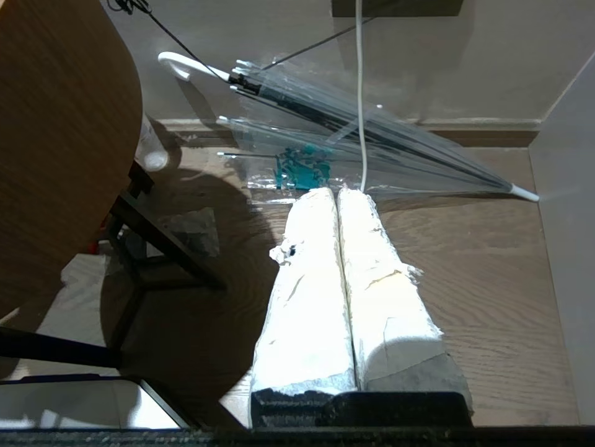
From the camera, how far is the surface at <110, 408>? Approximately 45 centimeters
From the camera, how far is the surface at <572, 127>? Approximately 65 centimeters
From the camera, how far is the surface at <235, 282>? Approximately 77 centimeters
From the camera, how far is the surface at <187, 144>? Approximately 89 centimeters
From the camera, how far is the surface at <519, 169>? Approximately 79 centimeters
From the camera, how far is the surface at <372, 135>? Approximately 67 centimeters
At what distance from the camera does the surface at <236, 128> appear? Approximately 70 centimeters
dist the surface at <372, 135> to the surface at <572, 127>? Approximately 33 centimeters
